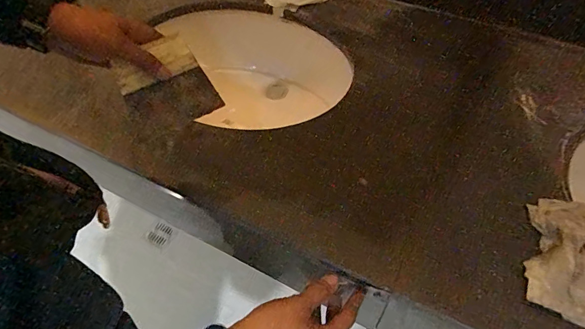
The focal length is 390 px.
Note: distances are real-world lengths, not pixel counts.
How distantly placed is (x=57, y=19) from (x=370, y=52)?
18.60 inches

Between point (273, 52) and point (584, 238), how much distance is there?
0.691m

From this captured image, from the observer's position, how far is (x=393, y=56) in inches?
25.41

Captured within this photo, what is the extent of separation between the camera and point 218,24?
2.994ft

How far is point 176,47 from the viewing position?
454mm

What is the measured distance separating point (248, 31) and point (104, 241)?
0.959 m

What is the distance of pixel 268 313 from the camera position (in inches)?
15.10

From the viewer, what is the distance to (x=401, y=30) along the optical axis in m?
0.626

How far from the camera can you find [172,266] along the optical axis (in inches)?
54.68

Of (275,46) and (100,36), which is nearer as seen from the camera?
(100,36)

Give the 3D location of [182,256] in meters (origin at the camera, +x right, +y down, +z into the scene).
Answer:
(-0.394, 0.328, 1.399)

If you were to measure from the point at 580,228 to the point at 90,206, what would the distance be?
0.580 meters

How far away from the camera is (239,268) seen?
4.532ft

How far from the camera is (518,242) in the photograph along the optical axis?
0.483 meters

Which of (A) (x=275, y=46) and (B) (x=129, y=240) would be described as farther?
(B) (x=129, y=240)

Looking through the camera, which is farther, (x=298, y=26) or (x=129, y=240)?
(x=129, y=240)

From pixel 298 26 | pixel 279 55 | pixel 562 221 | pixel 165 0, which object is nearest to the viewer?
pixel 562 221

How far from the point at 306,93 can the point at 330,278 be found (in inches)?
21.91

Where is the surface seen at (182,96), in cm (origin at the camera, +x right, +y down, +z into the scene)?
(-13.3, -8.2, 46.9)

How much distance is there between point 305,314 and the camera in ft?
1.312

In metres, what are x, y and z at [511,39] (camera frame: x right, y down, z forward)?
(0.388, -0.223, 0.668)

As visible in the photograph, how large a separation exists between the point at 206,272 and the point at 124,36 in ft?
3.591

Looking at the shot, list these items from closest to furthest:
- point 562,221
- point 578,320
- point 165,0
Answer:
1. point 578,320
2. point 562,221
3. point 165,0
